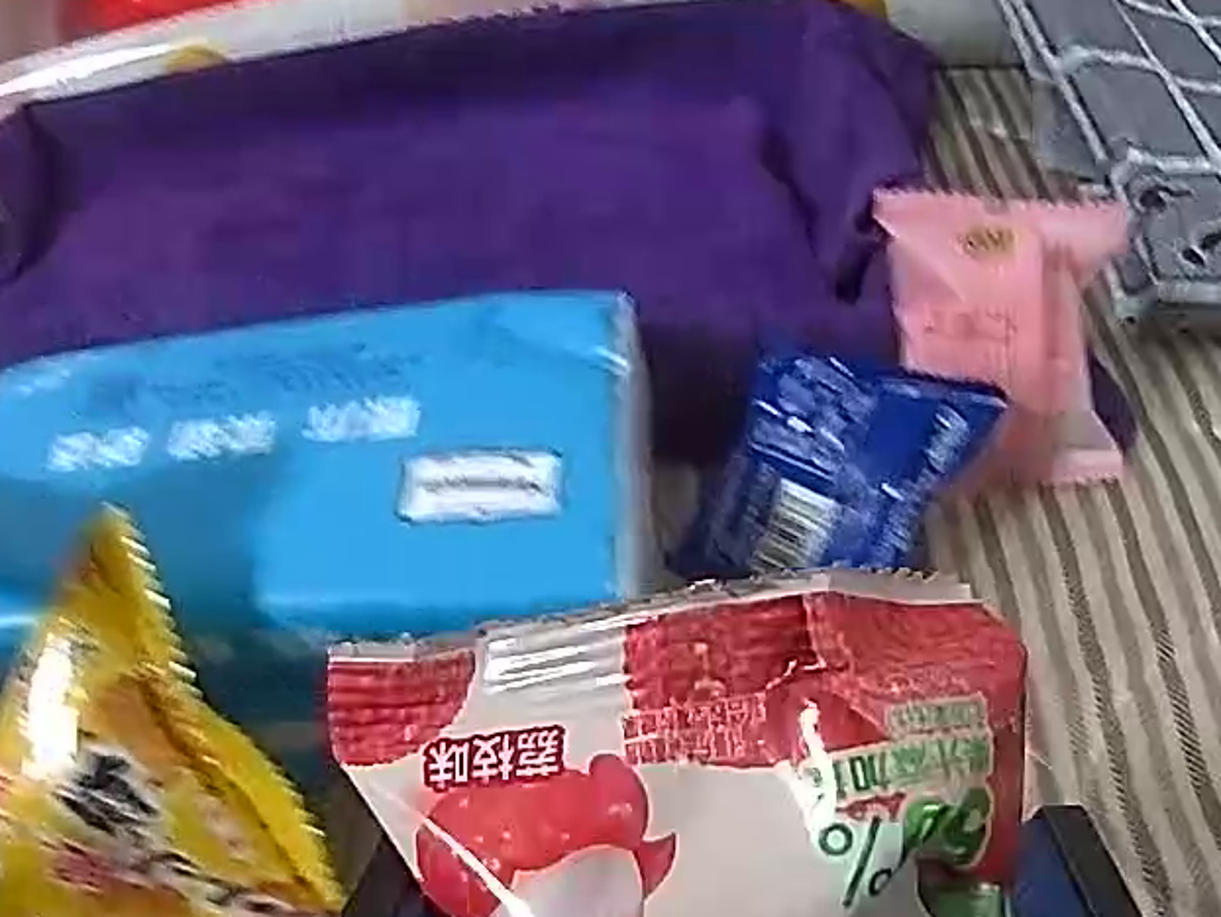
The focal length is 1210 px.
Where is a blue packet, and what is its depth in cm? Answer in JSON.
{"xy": [843, 448], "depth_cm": 24.8}
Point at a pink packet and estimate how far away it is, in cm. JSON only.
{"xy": [986, 269], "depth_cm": 24.5}
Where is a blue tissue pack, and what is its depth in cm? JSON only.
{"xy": [428, 466], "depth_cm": 20.6}
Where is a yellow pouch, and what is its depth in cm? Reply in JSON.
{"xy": [112, 819], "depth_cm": 16.9}
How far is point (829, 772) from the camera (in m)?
0.098
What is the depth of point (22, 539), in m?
0.200
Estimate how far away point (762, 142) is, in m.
0.373
